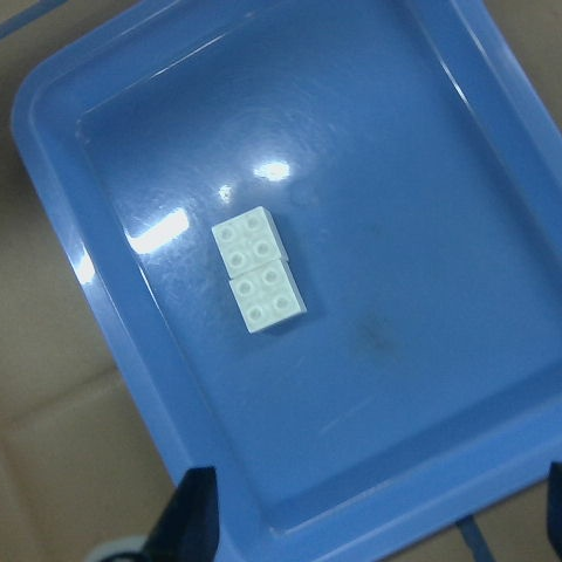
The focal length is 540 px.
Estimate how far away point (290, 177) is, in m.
0.323
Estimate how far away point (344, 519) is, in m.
0.297
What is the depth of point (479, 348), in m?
0.301
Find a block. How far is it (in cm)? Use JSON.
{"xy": [268, 297], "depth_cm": 29.8}
